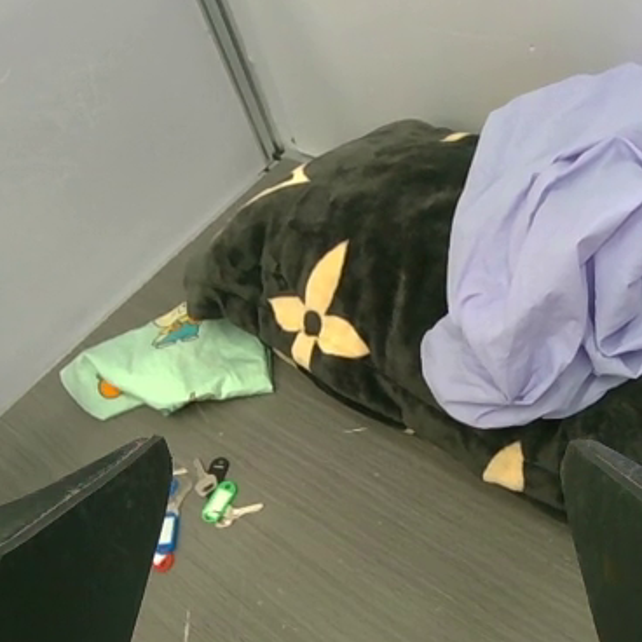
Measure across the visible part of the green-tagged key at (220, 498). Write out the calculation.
Physical size ≈ 4.7 cm
Edges: (209, 523), (229, 482)
Size in the image = √((229 − 209)² + (523 − 482)²) = 46 px
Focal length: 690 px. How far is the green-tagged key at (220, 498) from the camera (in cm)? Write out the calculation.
Distance = focal length × physical size ÷ size in the image = 690 × 4.7 ÷ 46 = 70.5 cm
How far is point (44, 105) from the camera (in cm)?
83.5
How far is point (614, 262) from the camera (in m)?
0.413
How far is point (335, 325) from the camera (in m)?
0.644
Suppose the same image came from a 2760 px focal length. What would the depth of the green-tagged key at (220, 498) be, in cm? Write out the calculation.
Distance = focal length × physical size ÷ size in the image = 2760 × 4.7 ÷ 46 = 282.0 cm
